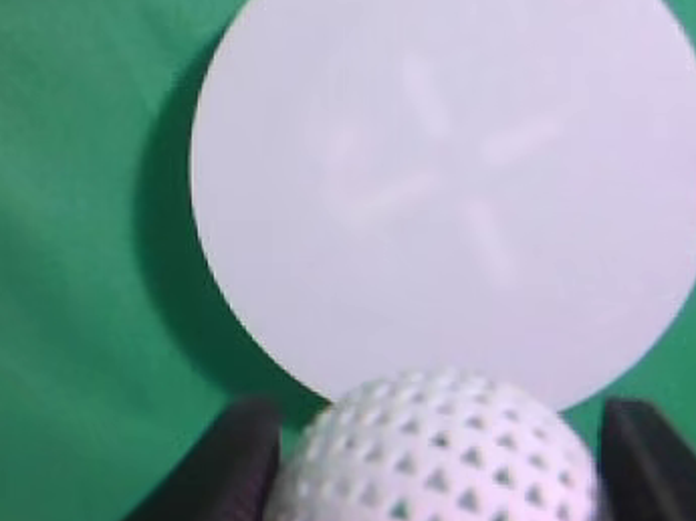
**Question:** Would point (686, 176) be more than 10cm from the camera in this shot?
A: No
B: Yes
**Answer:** B

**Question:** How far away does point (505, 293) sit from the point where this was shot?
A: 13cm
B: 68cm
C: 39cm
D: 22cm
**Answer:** D

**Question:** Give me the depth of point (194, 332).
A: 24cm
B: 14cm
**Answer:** A

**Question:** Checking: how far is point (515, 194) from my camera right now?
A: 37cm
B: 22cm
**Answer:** B

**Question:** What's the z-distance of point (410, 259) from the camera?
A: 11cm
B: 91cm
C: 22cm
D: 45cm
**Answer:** C

